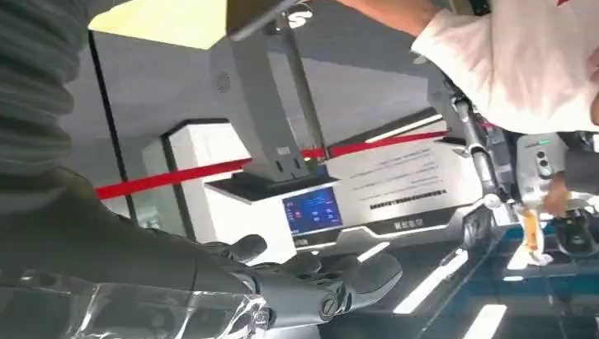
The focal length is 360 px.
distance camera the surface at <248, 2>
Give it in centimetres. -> around 15.1 cm
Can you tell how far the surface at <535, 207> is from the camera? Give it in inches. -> around 65.6 in
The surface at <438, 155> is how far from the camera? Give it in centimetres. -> around 728.1 cm
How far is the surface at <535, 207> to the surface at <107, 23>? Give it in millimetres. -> around 1858 mm
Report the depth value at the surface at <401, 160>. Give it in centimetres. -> around 773.4 cm
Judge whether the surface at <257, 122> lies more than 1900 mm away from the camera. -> no
